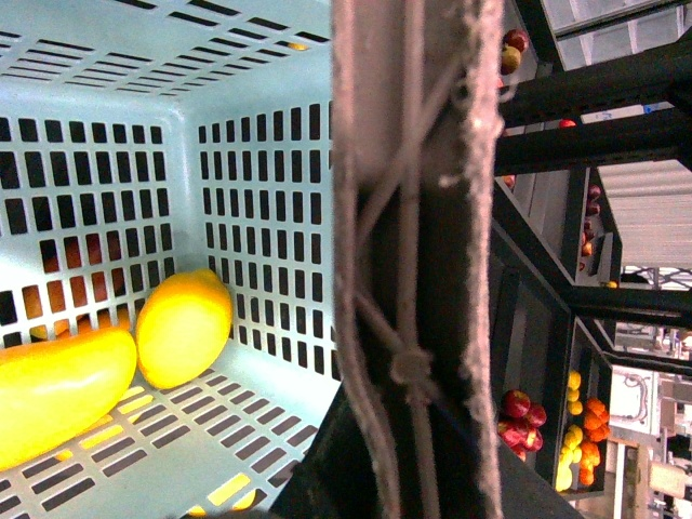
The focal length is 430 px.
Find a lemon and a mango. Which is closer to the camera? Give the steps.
Lemon: pixel (183, 323), depth: about 29.3 cm
Mango: pixel (54, 388), depth: about 23.6 cm
Comparison: 23.6 < 29.3
Closer: mango
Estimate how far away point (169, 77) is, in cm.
24.2
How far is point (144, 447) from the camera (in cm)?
25.5
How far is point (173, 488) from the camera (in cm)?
23.3
